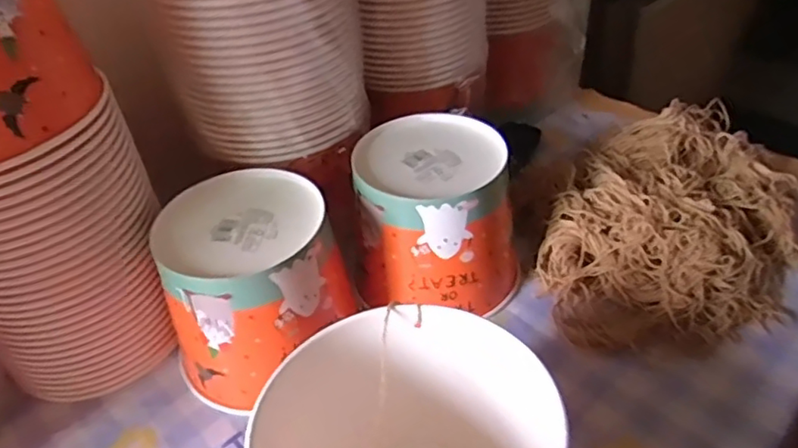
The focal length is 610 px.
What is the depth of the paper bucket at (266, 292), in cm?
49.9
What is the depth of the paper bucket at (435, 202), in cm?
54.5
